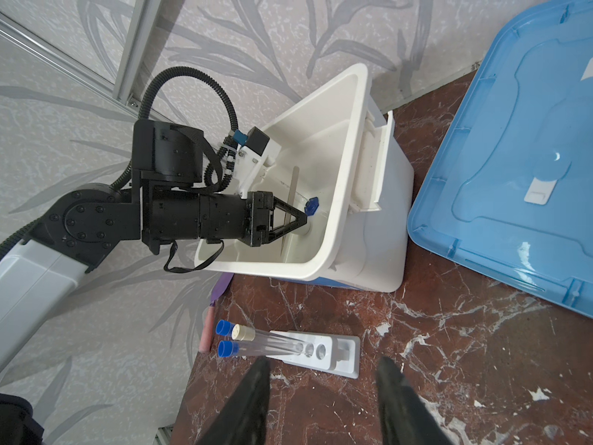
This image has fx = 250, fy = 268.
Measuring the blue lid at (549, 201)'s sideways offset from the gripper along the camera's right-to-left axis, is it positive or negative?
negative
If a vertical line through the gripper splits the frame and I delete the piece lacking the blue lid at (549, 201), is it the left or right piece that gets deleted?
left
